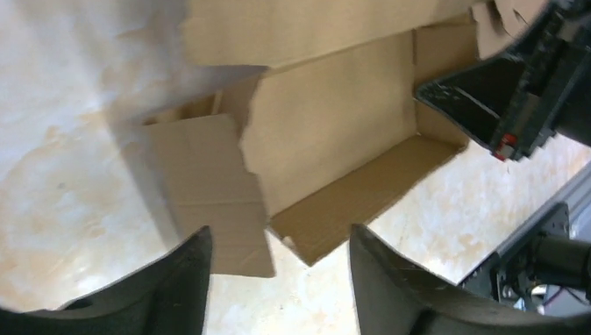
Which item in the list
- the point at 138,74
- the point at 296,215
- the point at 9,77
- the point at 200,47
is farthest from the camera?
the point at 296,215

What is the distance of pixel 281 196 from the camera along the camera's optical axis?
0.848ft

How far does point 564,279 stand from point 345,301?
1.036ft

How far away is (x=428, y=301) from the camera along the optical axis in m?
0.076

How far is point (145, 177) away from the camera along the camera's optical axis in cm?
20.4

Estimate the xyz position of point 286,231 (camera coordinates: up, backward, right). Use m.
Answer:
(-0.041, -0.243, -0.006)

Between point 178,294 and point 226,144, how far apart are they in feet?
0.305

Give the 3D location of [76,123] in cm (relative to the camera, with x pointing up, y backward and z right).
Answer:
(2.2, -18.3, -10.8)

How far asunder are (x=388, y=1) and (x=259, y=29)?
0.084 meters

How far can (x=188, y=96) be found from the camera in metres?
0.215

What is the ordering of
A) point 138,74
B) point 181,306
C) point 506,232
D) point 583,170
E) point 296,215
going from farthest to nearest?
point 583,170
point 506,232
point 296,215
point 138,74
point 181,306

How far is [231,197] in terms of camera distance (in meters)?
0.189

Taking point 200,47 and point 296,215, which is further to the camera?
point 296,215

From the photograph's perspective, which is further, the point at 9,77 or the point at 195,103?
the point at 195,103

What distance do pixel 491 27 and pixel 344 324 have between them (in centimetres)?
32.0

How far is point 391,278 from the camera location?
0.302 feet

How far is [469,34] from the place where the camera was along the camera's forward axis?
0.278 metres

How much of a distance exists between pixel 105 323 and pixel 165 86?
171mm

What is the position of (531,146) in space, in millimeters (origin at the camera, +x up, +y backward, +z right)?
(13, -240, 147)

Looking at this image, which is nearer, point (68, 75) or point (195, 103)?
point (68, 75)

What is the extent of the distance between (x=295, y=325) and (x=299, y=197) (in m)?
0.098

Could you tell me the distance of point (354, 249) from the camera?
0.135m

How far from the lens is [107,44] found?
188 millimetres
